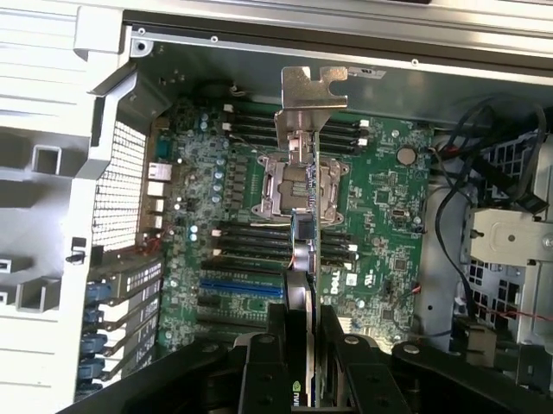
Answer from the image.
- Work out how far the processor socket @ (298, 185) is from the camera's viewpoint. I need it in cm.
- 37.9 centimeters.
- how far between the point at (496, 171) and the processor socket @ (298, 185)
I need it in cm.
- 20.5 centimeters.
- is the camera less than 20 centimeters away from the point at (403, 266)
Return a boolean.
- False
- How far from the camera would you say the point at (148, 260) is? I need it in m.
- 0.332 meters.
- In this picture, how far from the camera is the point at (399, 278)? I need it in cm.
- 38.4 centimeters.
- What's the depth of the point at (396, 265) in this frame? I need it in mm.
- 383 millimeters.
